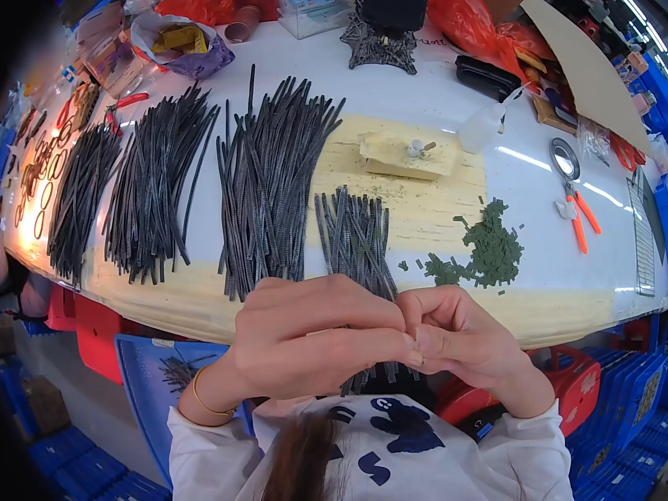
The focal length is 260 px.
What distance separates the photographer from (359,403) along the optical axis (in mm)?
299

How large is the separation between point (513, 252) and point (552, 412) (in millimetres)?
222

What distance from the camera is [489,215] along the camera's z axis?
0.260 m

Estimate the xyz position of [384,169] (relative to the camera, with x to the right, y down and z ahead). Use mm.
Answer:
(53, -88, 263)

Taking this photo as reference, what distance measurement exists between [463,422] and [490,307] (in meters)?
0.445

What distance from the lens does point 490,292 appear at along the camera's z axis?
25.0 centimetres

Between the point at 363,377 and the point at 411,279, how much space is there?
0.109 meters

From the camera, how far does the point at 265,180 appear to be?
0.794 feet

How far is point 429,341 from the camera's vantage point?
0.126 m

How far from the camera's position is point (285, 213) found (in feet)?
0.792

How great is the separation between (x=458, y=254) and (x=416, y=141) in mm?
128

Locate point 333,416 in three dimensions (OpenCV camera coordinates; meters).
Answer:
(-0.007, 0.195, 0.258)

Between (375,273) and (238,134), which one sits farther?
(238,134)

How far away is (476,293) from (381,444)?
0.661ft

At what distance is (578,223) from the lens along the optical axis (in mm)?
255

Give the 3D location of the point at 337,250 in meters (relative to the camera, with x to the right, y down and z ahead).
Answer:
(0.003, 0.000, 0.247)

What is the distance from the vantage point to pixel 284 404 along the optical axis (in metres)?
0.363

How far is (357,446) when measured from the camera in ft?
0.700

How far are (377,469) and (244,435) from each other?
0.506ft
